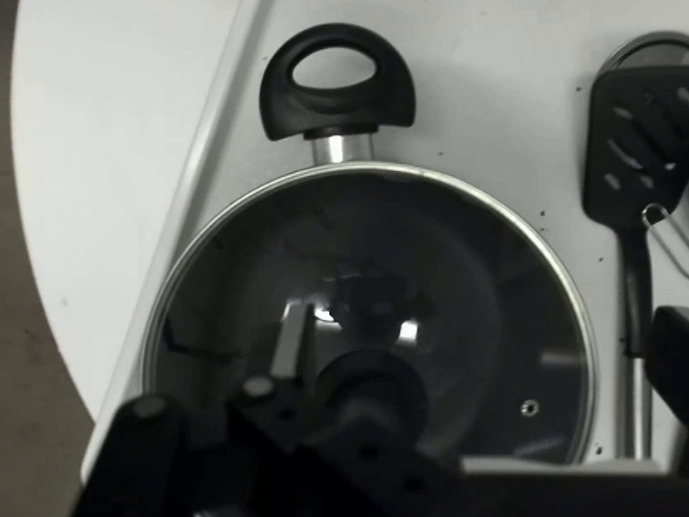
The distance separating the spot at <251, 238> and the lid @ <405, 248> is roughly 0.099 m.
The camera is separated from the spot at <251, 238> by 0.382 m.
Measured from the camera, the spot at <4, 511> is 1.286 m away.
The lid @ <405, 248> lies at roughly 0.397 m from the camera.
Relative to the camera, the spot at <18, 478> is deeper than the spot at <124, 440> by 1.174 m.
Measured from the camera, the spot at <400, 67> is 0.306 m away.
The spot at <669, 219> lies at roughly 0.395 m from the camera.
